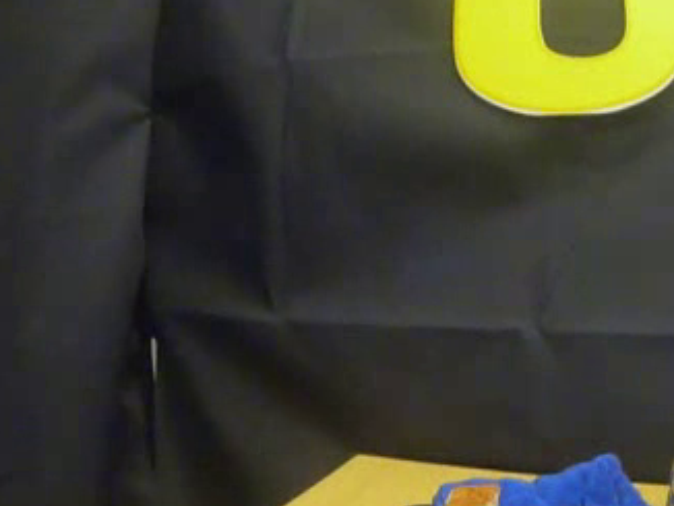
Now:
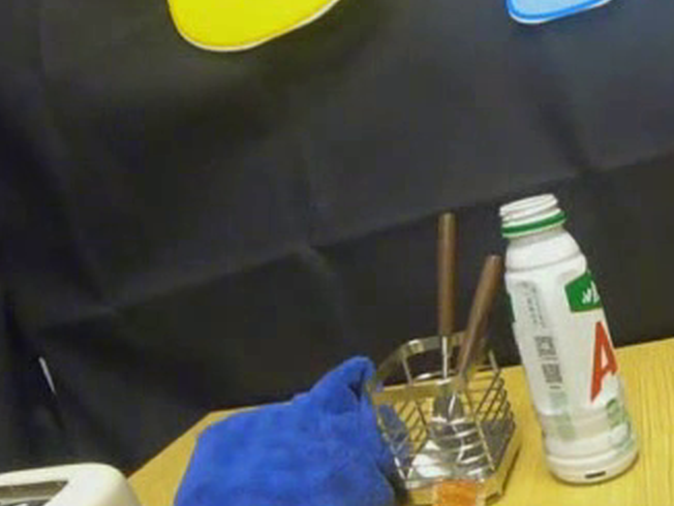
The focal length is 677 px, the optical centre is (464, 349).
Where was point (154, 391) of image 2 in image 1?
[294, 415]
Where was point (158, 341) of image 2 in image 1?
[317, 370]
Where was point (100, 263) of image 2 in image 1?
[281, 274]
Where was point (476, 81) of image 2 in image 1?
out of view
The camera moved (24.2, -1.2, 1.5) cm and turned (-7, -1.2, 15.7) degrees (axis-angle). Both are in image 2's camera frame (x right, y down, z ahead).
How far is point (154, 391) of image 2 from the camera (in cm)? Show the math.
In image 1: (294, 415)
Lens distortion: too large to triangulate
Depth by eye ~ 88.4 cm
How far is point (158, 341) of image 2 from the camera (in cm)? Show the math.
In image 1: (317, 370)
Lens distortion: too large to triangulate
Depth by eye ~ 84.6 cm
